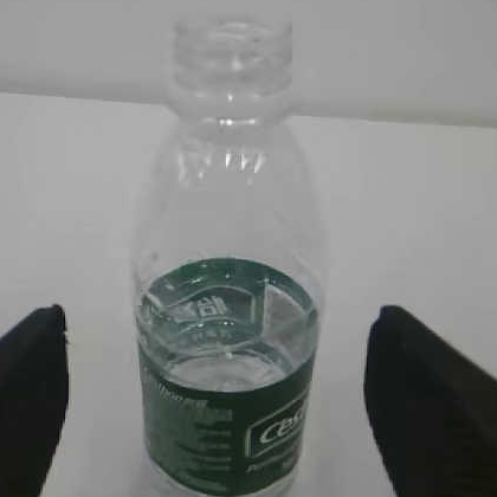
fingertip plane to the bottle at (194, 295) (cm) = 3.8
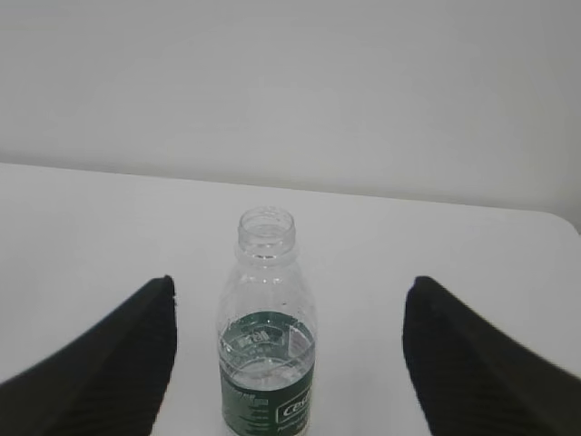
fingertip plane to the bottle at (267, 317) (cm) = 9.8
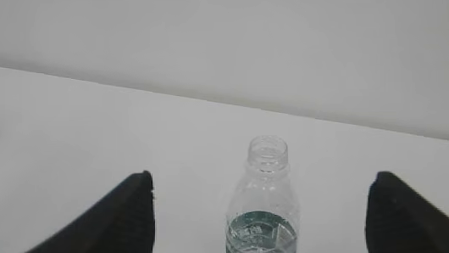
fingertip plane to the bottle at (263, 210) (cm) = 15.5
